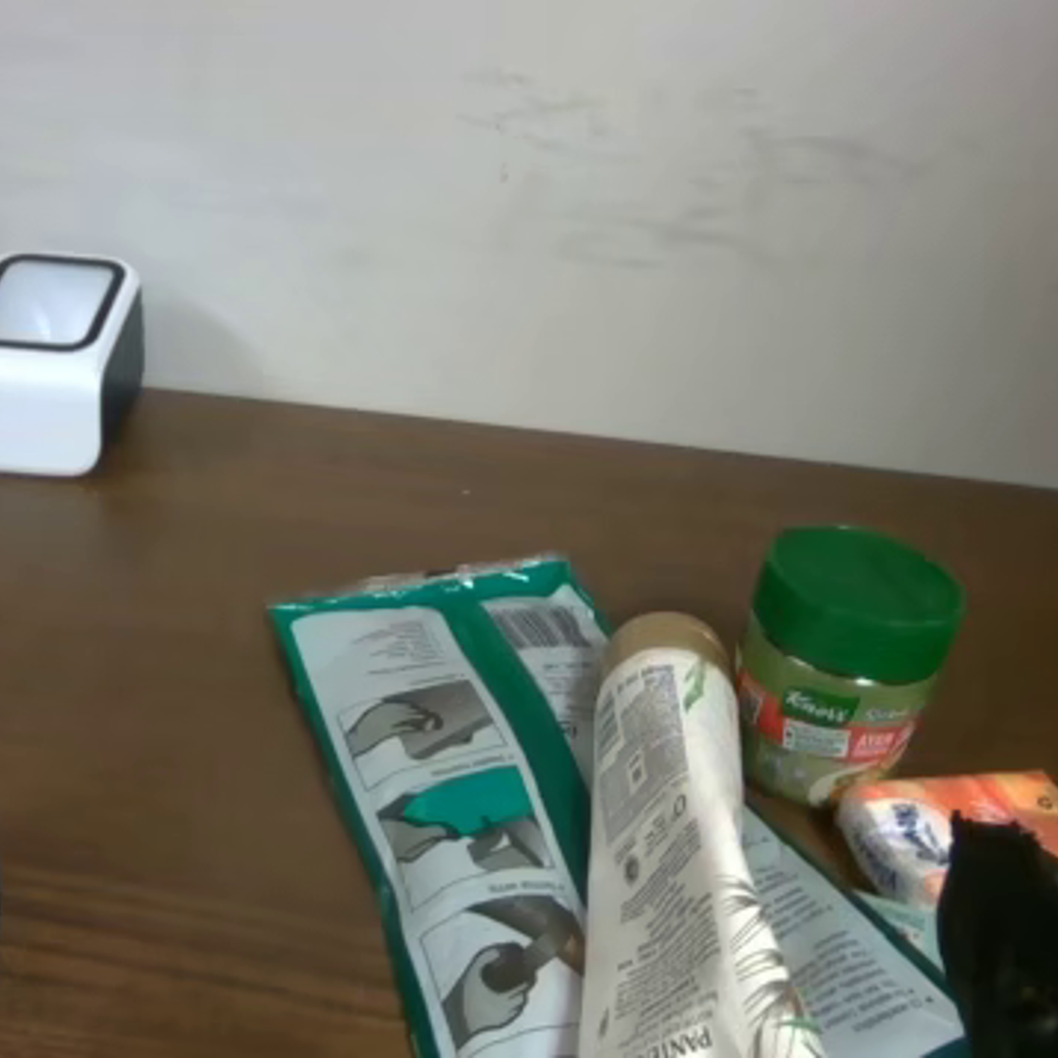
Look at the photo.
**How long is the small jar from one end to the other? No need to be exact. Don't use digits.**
Ten centimetres

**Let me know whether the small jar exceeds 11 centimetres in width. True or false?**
False

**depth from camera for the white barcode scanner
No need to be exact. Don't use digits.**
Forty-nine centimetres

